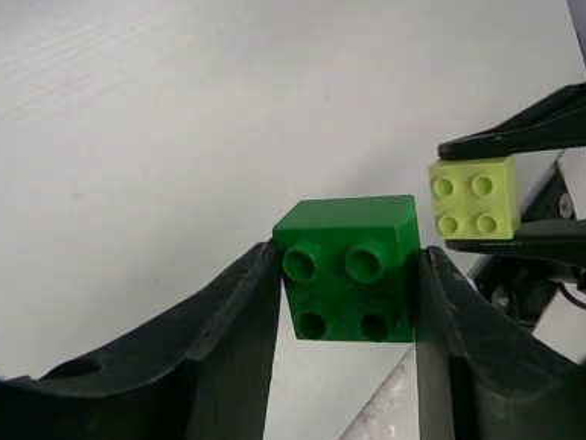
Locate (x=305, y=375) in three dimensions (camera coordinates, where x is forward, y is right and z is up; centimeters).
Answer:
(43.6, 1.0, -11.1)

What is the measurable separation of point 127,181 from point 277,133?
0.111m

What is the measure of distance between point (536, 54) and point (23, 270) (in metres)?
0.546

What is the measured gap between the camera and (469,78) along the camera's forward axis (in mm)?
547

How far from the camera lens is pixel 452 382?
2.86 inches

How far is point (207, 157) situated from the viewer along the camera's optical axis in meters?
0.381

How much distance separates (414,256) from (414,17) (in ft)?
1.328

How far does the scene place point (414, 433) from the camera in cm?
50.9

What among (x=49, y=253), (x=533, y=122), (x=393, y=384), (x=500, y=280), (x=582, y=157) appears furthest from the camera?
(x=582, y=157)

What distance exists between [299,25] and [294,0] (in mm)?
17

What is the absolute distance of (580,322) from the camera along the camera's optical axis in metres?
0.696

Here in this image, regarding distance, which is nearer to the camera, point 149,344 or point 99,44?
point 149,344

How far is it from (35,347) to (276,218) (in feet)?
0.539

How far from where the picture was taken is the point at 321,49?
0.434 metres

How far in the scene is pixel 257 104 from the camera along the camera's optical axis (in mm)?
402

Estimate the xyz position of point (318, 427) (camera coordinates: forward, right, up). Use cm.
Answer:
(44.5, 2.0, -15.2)

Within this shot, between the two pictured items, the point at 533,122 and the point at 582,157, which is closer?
the point at 533,122

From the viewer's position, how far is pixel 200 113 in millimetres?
376

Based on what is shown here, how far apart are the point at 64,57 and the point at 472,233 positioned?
0.233 metres

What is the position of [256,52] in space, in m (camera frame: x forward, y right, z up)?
(0.399, -0.024, 0.112)

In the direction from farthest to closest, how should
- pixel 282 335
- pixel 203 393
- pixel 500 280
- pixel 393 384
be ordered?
pixel 500 280 > pixel 393 384 > pixel 282 335 > pixel 203 393

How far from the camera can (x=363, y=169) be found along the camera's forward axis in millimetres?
464

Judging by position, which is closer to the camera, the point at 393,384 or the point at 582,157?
the point at 393,384
